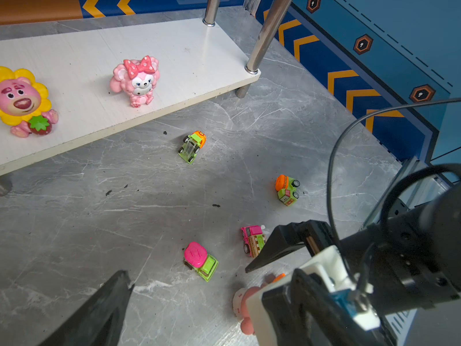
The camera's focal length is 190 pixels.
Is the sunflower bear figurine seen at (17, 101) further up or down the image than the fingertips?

up

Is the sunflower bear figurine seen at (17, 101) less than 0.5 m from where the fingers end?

yes

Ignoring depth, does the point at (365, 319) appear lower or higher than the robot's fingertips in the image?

lower

